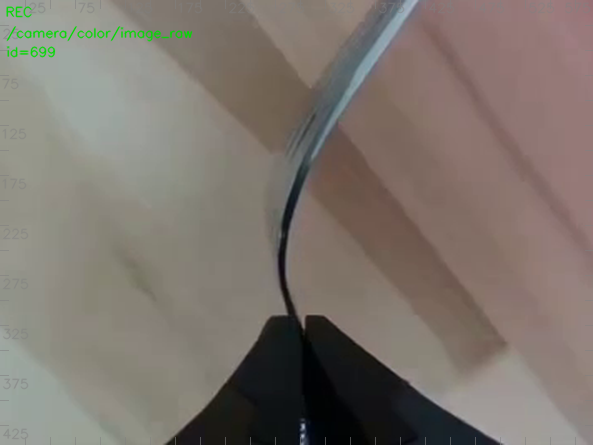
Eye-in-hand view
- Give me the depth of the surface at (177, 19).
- Maybe 11cm.
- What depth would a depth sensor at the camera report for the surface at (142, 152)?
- Maybe 12cm.
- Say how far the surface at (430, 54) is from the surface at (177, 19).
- Around 5cm, point to point.
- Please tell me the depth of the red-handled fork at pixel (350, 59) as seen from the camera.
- Approximately 12cm.
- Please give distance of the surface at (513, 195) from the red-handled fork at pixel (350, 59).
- Looks like 5cm.
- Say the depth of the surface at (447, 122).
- 12cm, roughly.
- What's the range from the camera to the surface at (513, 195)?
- Somewhere near 12cm.
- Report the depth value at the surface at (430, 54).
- The surface at (430, 54) sits about 12cm away.
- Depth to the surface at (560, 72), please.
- 12cm, roughly.
